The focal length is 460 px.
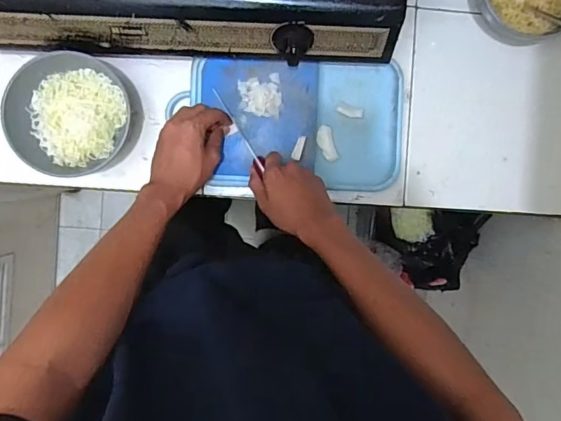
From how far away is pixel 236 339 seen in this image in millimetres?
388

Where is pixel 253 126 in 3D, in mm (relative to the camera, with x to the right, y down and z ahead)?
(-38, -119, 654)

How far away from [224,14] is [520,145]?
0.474 metres

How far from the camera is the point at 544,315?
0.825 m

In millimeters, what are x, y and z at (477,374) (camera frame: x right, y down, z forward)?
(166, 137, 391)

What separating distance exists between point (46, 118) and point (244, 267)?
0.364 meters

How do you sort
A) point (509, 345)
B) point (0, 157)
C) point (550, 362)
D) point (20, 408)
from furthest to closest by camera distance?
point (509, 345), point (550, 362), point (0, 157), point (20, 408)

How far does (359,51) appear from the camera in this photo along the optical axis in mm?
608

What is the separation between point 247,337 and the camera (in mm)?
389

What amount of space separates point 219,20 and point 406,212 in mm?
712

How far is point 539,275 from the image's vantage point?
2.742 feet

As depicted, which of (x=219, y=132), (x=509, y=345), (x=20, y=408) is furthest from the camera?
(x=509, y=345)

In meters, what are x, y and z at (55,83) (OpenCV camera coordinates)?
(-0.301, -0.171, 0.627)

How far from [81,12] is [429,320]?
0.526 m

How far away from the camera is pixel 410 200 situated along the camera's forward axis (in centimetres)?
69.4

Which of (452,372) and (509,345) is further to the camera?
(509,345)

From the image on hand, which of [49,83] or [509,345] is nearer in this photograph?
[49,83]

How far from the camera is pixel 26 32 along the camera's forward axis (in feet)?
1.932

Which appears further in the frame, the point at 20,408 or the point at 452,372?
the point at 452,372

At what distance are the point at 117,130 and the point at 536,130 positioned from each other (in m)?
0.618

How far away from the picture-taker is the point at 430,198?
688 millimetres

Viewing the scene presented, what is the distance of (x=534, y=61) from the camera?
0.654m

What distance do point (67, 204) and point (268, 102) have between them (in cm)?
101.4
